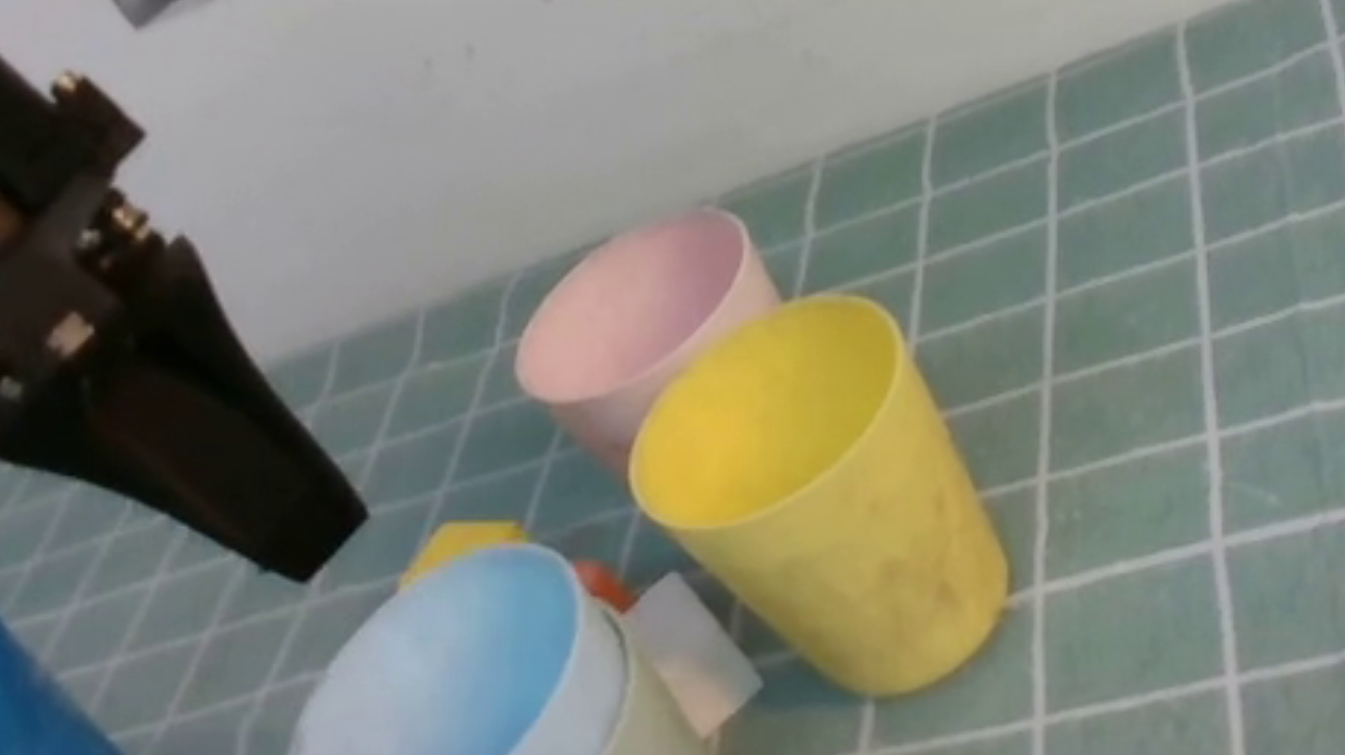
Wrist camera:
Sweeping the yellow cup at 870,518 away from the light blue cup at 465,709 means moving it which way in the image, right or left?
right
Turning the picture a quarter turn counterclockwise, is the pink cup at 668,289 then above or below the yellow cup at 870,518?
below
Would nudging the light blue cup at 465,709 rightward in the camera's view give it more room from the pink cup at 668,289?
no
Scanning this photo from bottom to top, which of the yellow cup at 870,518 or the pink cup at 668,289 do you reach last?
the pink cup
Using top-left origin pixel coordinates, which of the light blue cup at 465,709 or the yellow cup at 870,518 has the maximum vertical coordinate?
the light blue cup
